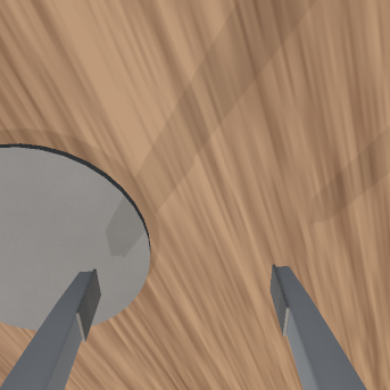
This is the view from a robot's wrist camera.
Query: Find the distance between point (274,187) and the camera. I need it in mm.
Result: approx. 147 millimeters
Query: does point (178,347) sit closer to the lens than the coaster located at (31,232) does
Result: nope
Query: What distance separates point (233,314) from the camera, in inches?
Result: approx. 7.0 inches
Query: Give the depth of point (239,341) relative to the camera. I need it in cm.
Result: approx. 18.7 centimeters
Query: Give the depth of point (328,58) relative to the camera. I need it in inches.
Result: approx. 5.0 inches
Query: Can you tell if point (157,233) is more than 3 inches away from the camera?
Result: yep
